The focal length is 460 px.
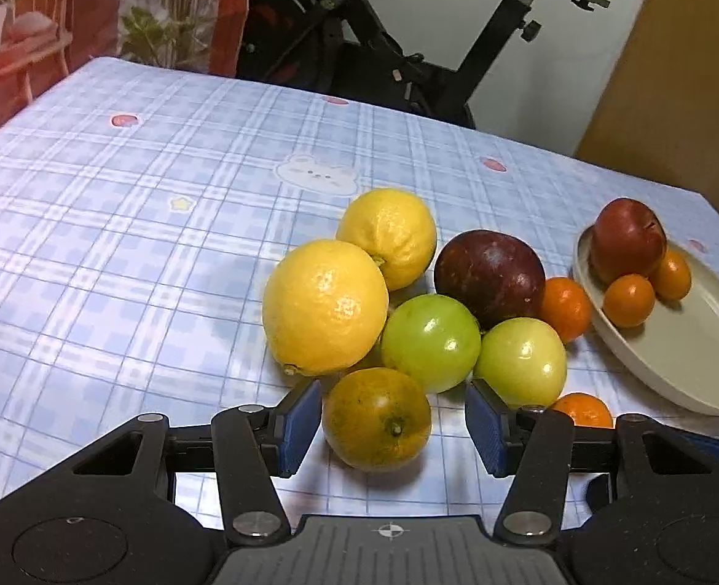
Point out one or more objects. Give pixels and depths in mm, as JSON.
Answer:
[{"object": "red apple", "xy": [627, 246], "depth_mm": 285}, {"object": "dark purple plum", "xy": [490, 278], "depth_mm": 223}, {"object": "greenish-orange citrus", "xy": [376, 418], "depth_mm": 164}, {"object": "beige plate", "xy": [706, 354], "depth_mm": 280}, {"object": "blue plaid cloth", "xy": [94, 246], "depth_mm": 244}]

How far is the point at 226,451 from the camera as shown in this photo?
0.282ft

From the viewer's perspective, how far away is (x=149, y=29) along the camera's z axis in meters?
0.80

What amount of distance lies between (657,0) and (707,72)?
5.12 inches

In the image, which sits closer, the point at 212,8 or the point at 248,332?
the point at 248,332

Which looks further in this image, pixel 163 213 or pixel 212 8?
pixel 212 8

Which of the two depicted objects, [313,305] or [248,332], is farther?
[248,332]

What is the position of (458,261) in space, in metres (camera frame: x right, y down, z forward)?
(0.050, -0.016, 0.232)

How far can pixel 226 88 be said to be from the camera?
43.9cm

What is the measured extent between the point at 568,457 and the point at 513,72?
52.96 inches

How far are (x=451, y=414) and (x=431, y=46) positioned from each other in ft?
4.26

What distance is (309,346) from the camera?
0.19 metres

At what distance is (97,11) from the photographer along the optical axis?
2.169ft

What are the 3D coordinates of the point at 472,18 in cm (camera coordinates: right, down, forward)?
(31.5, -78.9, 113.1)

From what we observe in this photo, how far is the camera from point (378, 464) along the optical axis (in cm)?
16.8

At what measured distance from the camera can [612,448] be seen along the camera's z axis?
85 millimetres

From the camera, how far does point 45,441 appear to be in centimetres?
15.9

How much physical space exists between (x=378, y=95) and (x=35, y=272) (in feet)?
3.41
